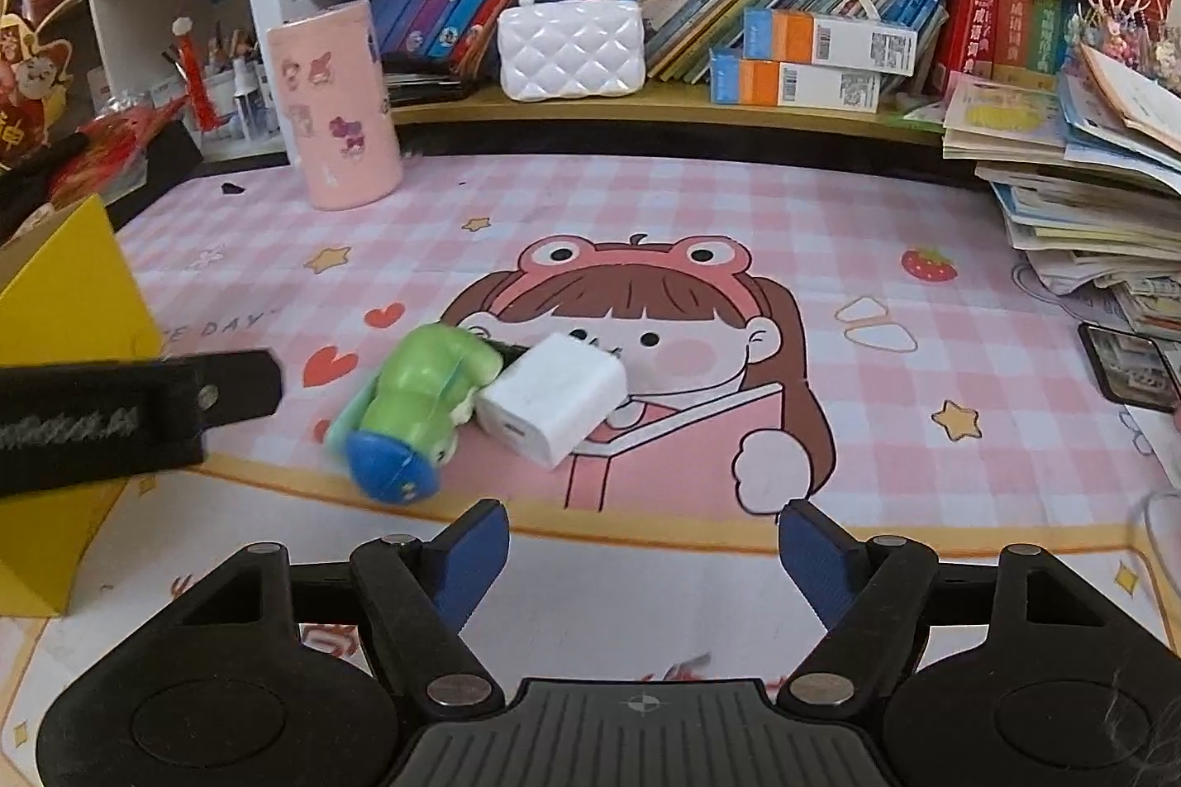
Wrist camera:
**Measured side to side, is the white charger cube at <555, 408> larger than 3.6 centimeters? Return a boolean.**
true

**distance from camera to the pink cylinder at <339, 103>? Report lengths in cm. A rough figure will do. Tell me briefly.**
Estimated at 39 centimeters.

**How far is the pink checked mat at <909, 393> from where the picture was taken? Report lengths in cm. A rough figure will do. Tell me briefly.**
Roughly 27 centimeters.

**what depth is the phone at <1133, 365> at
Report lengths in cm. A rough figure will do. Tell me briefly.**
The depth is 28 centimeters.

**What depth does the camera see the white charger cube at <555, 408> at? Report lengths in cm. A rough figure will do. Tell me briefly.**
Around 24 centimeters.

